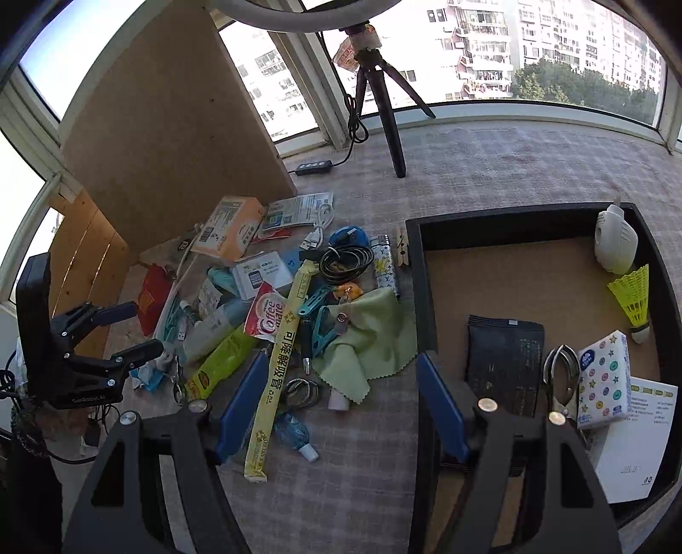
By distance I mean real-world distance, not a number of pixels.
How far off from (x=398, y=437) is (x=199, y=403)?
0.201m

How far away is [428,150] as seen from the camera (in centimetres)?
37.0

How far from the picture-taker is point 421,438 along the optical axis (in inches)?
6.41

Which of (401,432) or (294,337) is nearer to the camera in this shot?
(401,432)

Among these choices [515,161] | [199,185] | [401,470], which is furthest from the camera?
[199,185]

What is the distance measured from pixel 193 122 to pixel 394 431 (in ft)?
1.588

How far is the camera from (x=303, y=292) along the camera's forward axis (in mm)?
283

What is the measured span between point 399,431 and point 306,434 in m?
0.095

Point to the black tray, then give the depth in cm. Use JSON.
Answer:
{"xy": [420, 273], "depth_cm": 22.8}

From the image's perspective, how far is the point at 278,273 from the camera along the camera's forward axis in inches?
12.42

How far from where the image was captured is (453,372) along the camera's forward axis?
21.6 centimetres

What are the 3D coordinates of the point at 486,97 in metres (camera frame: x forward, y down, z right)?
(0.352, -0.364, 0.282)

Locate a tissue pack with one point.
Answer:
(603, 379)

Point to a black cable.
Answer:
[345,260]

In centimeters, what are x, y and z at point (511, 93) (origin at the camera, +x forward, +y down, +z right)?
(32.7, -37.6, 33.4)

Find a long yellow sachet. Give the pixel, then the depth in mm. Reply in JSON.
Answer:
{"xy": [279, 362], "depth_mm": 257}

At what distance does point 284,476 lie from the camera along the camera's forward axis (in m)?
0.224

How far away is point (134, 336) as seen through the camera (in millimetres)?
416

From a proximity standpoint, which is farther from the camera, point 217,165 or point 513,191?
point 217,165

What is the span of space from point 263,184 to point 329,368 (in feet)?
1.036

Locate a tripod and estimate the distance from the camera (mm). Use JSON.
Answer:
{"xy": [390, 124], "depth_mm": 307}

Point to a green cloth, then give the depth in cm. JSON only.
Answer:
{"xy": [371, 341], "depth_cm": 25.3}

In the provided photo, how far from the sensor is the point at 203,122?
301 mm
